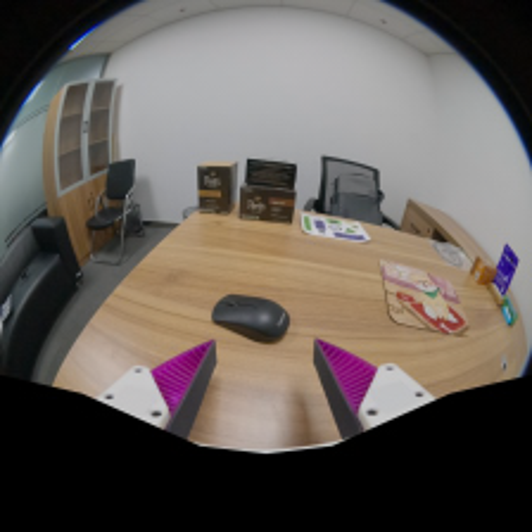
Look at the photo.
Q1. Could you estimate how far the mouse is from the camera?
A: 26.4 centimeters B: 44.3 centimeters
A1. A

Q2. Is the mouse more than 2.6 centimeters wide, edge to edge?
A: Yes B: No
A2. A

